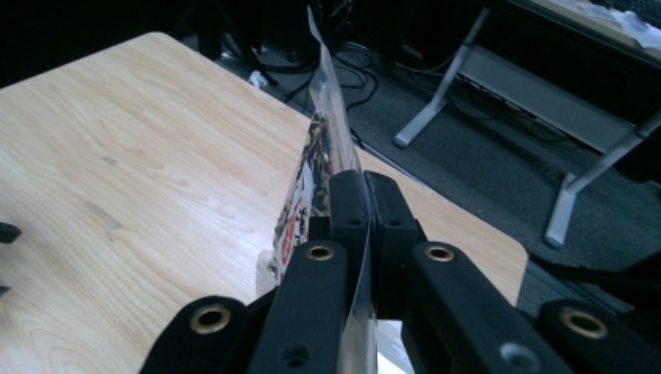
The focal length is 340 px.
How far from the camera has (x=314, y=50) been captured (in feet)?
5.630

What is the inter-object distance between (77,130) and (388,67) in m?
1.435

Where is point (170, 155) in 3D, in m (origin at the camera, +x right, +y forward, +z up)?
(-0.232, 0.495, 0.049)

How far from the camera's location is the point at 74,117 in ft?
1.651

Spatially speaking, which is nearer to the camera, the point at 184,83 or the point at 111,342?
the point at 111,342

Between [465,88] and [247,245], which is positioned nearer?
[247,245]

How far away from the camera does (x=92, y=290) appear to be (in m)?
0.366

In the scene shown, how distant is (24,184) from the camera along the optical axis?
0.426 meters

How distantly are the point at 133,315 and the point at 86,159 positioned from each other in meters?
0.241

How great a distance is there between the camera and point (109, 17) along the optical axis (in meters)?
1.145

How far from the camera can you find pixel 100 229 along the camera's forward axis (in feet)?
1.339

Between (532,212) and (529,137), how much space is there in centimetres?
50.7

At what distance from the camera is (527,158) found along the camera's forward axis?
64.11 inches

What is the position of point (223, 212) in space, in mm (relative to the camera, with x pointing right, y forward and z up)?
(-141, 453, -33)

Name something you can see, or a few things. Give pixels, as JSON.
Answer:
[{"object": "packet", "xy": [312, 187]}]

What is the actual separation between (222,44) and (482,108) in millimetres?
1370

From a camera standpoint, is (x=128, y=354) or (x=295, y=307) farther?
(x=128, y=354)

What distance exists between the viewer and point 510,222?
4.470 ft
